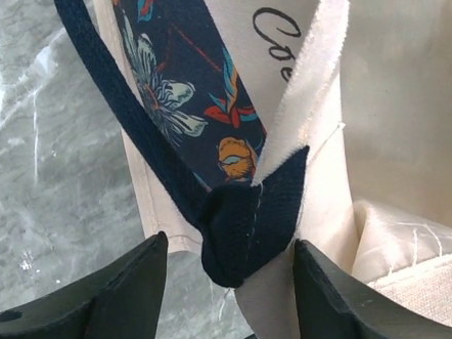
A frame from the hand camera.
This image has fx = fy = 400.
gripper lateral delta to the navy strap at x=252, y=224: 8 mm right
